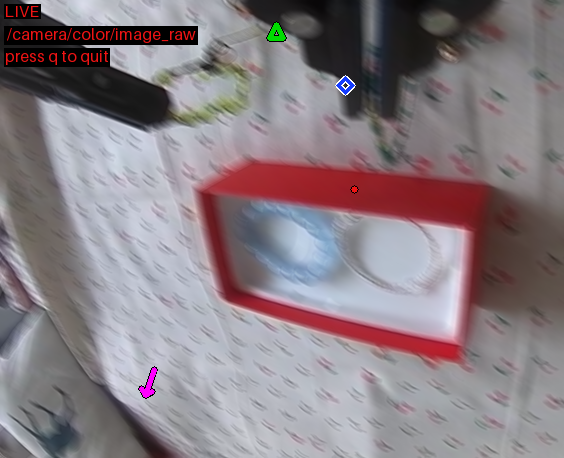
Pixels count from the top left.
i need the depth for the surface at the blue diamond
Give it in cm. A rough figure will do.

10

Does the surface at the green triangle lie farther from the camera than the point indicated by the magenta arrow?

No

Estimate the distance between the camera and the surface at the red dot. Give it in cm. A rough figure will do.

24

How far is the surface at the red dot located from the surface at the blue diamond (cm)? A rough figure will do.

14

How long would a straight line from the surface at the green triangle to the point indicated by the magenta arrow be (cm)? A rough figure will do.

54

